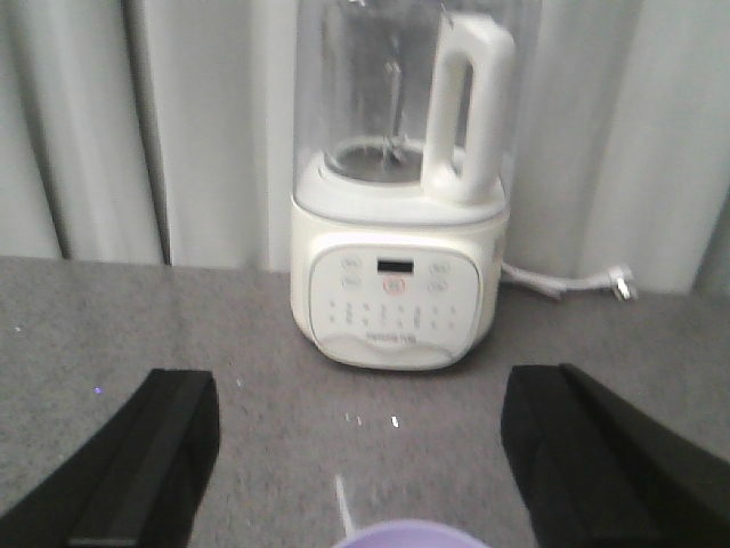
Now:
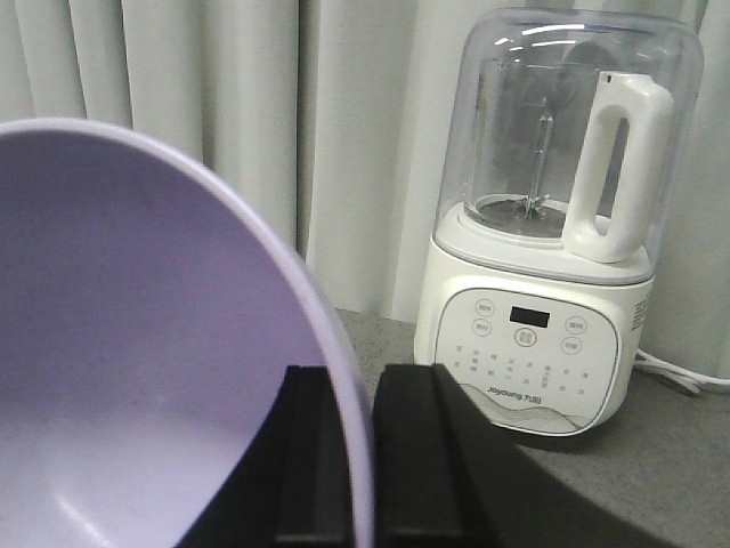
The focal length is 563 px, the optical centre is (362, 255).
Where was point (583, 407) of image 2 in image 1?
[454, 338]
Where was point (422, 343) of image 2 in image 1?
[297, 301]
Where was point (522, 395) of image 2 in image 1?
[398, 337]
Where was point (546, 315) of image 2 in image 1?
[411, 262]
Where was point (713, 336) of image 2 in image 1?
[570, 245]
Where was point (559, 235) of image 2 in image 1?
[418, 180]
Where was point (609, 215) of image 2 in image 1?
[465, 151]
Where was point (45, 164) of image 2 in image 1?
out of view
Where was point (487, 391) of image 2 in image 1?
[364, 338]
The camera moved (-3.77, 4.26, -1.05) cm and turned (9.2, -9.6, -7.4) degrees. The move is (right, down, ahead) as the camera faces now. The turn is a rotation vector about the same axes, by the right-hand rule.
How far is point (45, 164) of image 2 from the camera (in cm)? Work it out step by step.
Match in image 1: out of view, so can't triangulate
Estimated depth: about 12.1 cm
